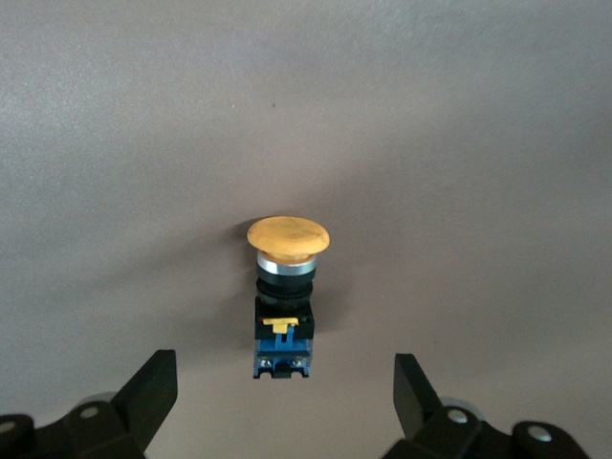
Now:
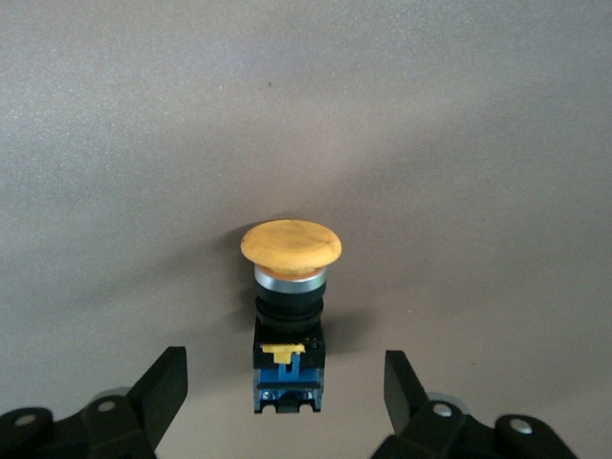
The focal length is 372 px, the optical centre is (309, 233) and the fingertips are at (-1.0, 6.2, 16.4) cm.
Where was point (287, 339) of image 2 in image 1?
[283, 314]
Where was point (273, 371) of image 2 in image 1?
[270, 341]
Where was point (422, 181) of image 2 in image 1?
[395, 187]
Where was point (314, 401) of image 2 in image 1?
[303, 368]
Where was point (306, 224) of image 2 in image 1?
[300, 220]
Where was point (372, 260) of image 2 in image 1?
[353, 251]
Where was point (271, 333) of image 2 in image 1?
[269, 309]
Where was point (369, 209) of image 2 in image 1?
[351, 209]
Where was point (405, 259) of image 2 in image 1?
[380, 251]
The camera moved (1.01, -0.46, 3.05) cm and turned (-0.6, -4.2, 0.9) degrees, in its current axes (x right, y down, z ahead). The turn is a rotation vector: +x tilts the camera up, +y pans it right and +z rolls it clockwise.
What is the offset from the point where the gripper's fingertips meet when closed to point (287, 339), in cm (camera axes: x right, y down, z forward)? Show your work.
Match in image 1: (283, 314)
Lens distortion: small
Without the rotation = (283, 314) rotated by (0.6, 4.2, -0.9) degrees = (312, 310)
Shift in y = 310 - 339 = -29 px
Pixels from centre = 310 - 233 = 77 px
Depth = (focal length * move down - pixels from centre * move ahead) / shift = (372 * (-0.46) - 77 * 3.05) / (-29) = (-171.12 - 234.85) / (-29) = -405.97 / (-29) = 14.0 cm
Right of the camera = (x - centre x) * depth / focal length = (287 - 309) * 14.0 / 372 = -0.8 cm
Down from the camera = (y - centre y) * depth / focal length = (339 - 233) * 14.0 / 372 = 4.0 cm
From the fingertips = (right, down, depth) - fingertips = (-0.8, 4.0, 14.0) - (-1.0, 6.2, 16.4) = (0.2, -2.2, -2.4) cm
Is that point where the fingertips would close? no
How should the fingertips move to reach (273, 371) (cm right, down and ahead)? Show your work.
Match in image 1: (270, 341)
Lens distortion: small
Without the rotation = (270, 341) rotated by (0.6, 4.2, -0.9) degrees = (299, 337)
Shift in y = 337 - 371 = -34 px
Pixels from centre = 337 - 233 = 104 px
Depth = (focal length * move down - pixels from centre * move ahead) / shift = (372 * (-0.46) - 104 * 3.05) / (-34) = (-171.12 - 317.2) / (-34) = -488.32 / (-34) = 14.4 cm
Right of the camera = (x - centre x) * depth / focal length = (273 - 309) * 14.4 / 372 = -1.4 cm
Down from the camera = (y - centre y) * depth / focal length = (371 - 233) * 14.4 / 372 = 5.3 cm
From the fingertips = (right, down, depth) - fingertips = (-1.4, 5.3, 14.4) - (-1.0, 6.2, 16.4) = (-0.4, -0.9, -2.0) cm
Is that point where the fingertips would close? maybe
